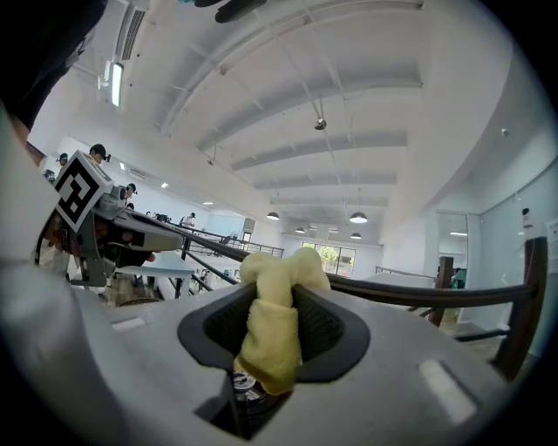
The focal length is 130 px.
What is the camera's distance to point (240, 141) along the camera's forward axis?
328.9cm

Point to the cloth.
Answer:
(271,327)

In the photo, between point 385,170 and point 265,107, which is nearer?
point 265,107

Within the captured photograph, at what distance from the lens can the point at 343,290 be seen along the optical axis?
0.500m

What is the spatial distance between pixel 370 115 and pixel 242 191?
479.1cm

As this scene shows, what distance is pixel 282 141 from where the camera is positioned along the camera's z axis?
10.319ft

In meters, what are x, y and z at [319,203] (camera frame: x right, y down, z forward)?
(1.807, -0.670, 5.328)

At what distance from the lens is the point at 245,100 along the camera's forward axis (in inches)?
80.02

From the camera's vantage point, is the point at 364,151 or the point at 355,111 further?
the point at 364,151

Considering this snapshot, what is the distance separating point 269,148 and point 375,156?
9.272ft

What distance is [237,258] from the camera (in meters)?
0.876

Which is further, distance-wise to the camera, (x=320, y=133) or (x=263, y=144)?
(x=263, y=144)

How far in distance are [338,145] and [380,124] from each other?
1.052 meters

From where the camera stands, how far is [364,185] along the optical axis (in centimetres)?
361.0

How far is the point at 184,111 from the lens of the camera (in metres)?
2.118

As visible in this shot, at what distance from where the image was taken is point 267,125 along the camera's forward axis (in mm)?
2682

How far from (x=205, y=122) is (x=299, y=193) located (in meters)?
4.079

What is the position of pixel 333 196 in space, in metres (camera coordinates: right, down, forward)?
(2.226, -0.895, 4.846)
